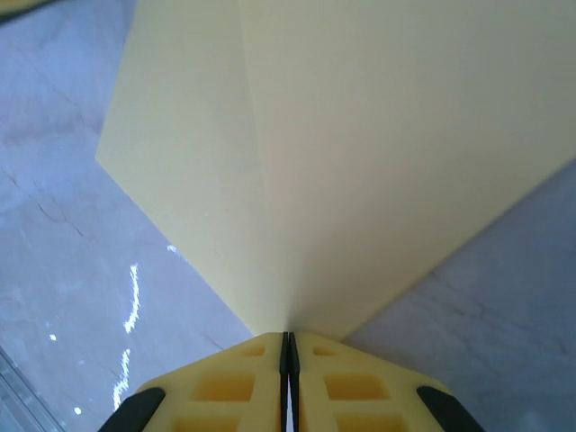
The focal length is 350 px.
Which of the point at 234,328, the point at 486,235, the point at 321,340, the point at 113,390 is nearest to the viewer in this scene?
the point at 486,235

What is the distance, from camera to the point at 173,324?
122 mm

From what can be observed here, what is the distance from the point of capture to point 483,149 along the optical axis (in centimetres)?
5.8

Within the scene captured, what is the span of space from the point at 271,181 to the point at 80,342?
14.5 cm

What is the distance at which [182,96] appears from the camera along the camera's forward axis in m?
0.091

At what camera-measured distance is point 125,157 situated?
4.34 inches

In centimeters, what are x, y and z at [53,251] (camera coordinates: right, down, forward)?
(-10.3, 1.5, 15.7)

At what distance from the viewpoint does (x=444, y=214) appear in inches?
2.55

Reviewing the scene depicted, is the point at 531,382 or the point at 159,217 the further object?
the point at 159,217

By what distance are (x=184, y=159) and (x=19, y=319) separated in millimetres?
186

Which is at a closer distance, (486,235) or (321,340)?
(486,235)

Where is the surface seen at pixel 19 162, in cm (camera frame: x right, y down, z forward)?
(-11.4, -2.4, 15.0)

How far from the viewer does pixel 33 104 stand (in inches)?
5.15

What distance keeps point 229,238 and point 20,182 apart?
4.72 inches

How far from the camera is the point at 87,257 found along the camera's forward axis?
141mm

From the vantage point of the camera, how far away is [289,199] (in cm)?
8.2

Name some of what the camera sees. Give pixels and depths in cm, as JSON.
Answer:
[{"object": "sheet", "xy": [360, 153], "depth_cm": 7.0}]
